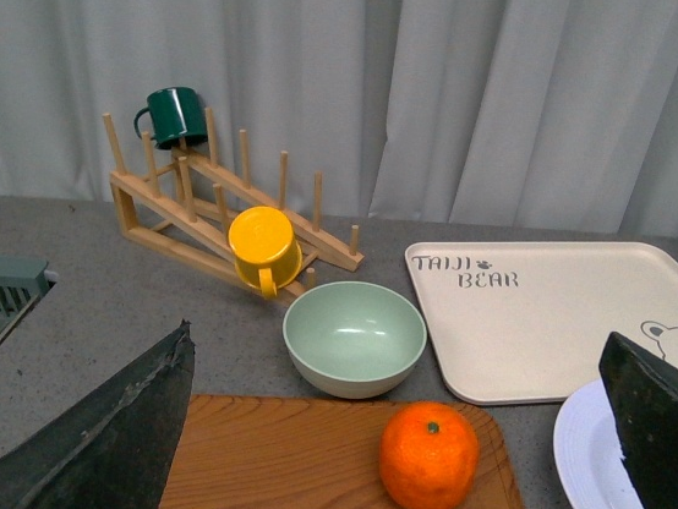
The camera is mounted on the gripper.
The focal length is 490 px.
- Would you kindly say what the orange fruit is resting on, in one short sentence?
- The orange fruit is resting on a brown wooden board.
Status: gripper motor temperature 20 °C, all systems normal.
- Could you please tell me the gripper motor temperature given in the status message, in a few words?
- 20 °C
- I'd like the distance from the camera to the spot at column 381, row 18. In centimetres, please. Answer in JSON.
- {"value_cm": 61.6}
- is the camera less than 3.5 centimetres away from the spot at column 142, row 359
Answer in JSON.
- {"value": false}
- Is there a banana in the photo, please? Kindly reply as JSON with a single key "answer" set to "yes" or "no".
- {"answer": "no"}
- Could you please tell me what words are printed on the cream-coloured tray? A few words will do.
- TAIJI BEAR
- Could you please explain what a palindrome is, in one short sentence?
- A palindrome is a word or phrase that reads the same forwards and backwards.
- Which is the more distant of the spot at column 657, row 130 and the orange seen at column 431, row 458? Answer in JSON.
- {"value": "spot at column 657, row 130"}
